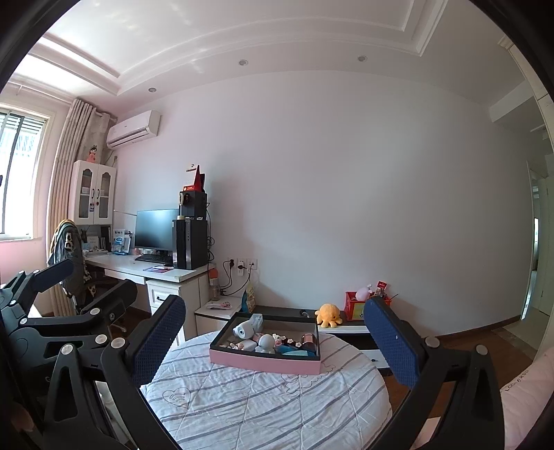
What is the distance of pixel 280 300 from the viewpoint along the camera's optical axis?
1701 millimetres

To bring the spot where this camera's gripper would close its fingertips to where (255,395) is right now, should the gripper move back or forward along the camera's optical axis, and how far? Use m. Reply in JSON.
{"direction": "forward", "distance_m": 0.236}

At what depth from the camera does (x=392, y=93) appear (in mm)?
1467

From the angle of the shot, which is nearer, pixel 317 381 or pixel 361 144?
pixel 317 381

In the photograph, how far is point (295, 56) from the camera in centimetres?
139.5

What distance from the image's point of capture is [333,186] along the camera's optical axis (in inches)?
63.56

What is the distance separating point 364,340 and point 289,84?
7.344 ft

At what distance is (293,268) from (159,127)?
206.2 cm

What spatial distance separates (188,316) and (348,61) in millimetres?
2517

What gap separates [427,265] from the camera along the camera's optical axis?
1.476 metres

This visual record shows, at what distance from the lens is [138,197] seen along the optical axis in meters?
1.959

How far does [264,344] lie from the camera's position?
50.9cm

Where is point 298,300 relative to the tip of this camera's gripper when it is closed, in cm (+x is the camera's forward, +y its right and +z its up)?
(154.7, 20.5, -47.6)

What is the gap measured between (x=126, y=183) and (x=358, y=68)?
275.4 centimetres

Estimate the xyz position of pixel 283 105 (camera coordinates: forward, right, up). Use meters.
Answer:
(1.665, 0.096, 1.192)

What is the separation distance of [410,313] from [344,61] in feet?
7.712

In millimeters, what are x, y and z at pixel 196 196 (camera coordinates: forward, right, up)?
(1542, -580, 310)

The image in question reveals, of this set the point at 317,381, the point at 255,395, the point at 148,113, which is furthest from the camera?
the point at 148,113

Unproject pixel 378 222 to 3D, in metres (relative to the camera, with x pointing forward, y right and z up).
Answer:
(1.555, 0.843, 0.117)

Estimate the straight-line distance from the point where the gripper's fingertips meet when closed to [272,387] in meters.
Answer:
0.404

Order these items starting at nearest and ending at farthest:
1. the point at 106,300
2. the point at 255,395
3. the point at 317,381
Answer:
the point at 106,300 < the point at 255,395 < the point at 317,381

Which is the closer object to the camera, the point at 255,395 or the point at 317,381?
the point at 255,395

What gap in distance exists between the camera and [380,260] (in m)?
1.558

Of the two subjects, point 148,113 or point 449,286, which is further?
point 148,113

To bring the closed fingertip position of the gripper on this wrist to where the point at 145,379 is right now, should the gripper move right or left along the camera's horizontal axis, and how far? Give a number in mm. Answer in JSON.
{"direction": "left", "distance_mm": 55}

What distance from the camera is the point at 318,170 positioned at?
5.354 ft

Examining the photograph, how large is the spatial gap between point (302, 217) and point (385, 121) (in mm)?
1187
